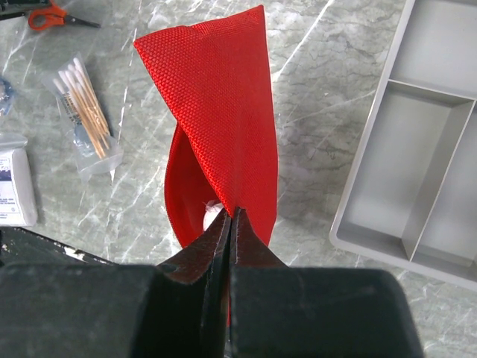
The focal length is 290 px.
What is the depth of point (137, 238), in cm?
35.0
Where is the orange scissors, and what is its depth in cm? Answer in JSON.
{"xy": [42, 19], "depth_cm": 33.4}
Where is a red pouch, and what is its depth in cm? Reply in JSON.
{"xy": [207, 67], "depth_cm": 11.6}
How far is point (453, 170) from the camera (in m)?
0.263
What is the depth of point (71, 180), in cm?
35.9
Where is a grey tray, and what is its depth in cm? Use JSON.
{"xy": [406, 214], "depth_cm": 27.7}
